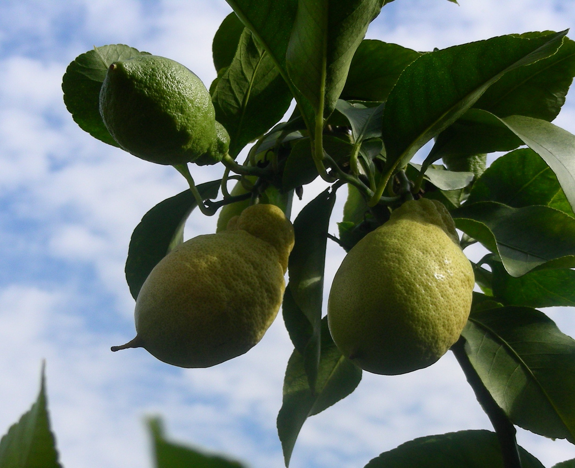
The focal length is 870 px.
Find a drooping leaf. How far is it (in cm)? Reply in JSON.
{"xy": [310, 274], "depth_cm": 42.8}
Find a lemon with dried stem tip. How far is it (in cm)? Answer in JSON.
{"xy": [215, 292], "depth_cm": 38.1}
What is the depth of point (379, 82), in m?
0.466
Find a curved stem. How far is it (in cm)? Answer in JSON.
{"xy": [193, 188], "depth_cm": 44.9}
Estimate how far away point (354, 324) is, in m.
0.367
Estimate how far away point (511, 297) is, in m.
0.492
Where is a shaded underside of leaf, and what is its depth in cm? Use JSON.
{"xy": [450, 87], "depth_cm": 39.5}
